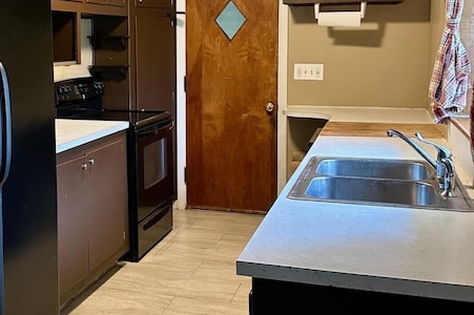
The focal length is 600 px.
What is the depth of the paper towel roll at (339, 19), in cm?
453.1
